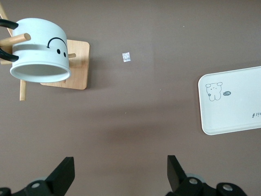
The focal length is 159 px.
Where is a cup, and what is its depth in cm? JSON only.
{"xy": [41, 53], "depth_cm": 25.1}
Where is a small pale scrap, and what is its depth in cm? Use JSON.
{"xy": [127, 57], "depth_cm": 54.1}
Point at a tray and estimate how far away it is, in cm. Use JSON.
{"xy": [232, 102], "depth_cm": 55.9}
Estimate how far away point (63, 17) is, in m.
0.523
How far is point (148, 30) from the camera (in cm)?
52.9
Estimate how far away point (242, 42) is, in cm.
53.4
